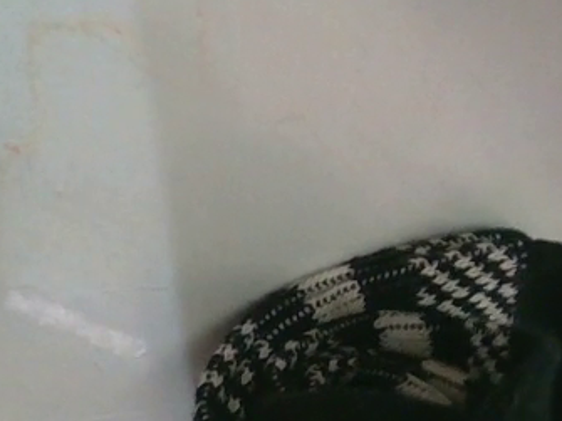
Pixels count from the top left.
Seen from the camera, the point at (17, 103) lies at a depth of 9 cm.
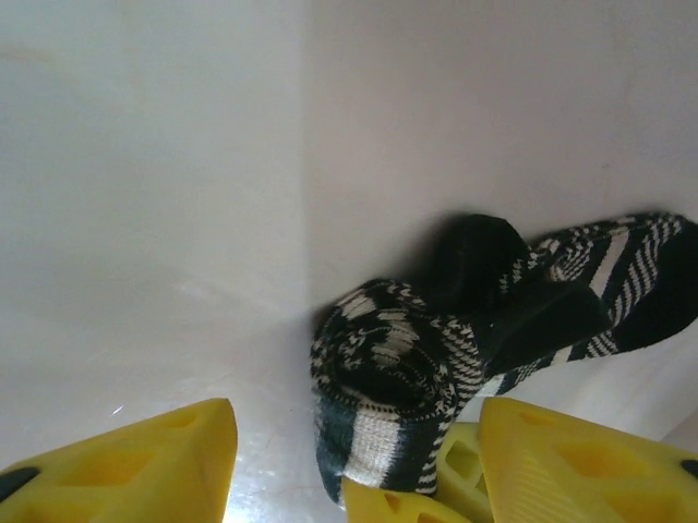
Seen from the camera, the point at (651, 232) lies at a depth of 18 cm.
